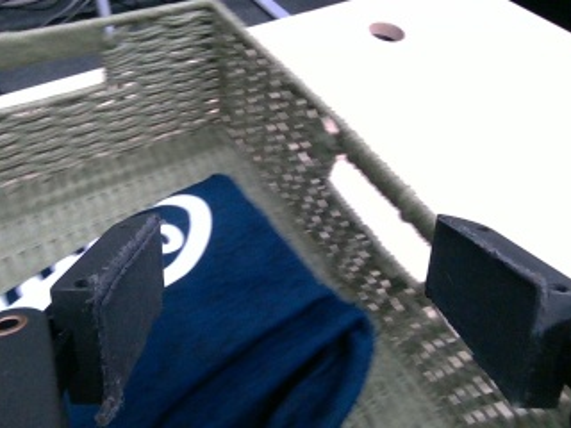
Find the real distance, not the image one, between the spot at pixel (414, 245) and the spot at pixel (429, 403).
4.6 inches
Kindly provide the distance between the spot at pixel (463, 305) and the spot at pixel (170, 43).
10.3 inches
does the spot at pixel (170, 43) exceed 5 inches in distance from the camera
Yes or no?
yes
Verify: the spot at pixel (354, 102) has smaller depth from the camera than the spot at pixel (414, 245). Yes or no?
no
Say how far the spot at pixel (281, 177) is from the spot at pixel (354, 102).
6.6 inches
Camera-to-spot at pixel (281, 177) range?
11.5 inches
Please identify which of the spot at pixel (463, 305) and the spot at pixel (429, 403) is nearest the camera.
the spot at pixel (463, 305)
Does the spot at pixel (404, 352) lie beyond 20 inches of the camera? Yes or no?
no
